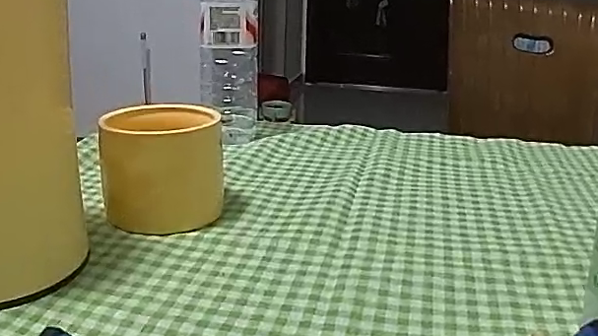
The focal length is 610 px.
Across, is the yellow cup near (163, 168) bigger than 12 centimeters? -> no
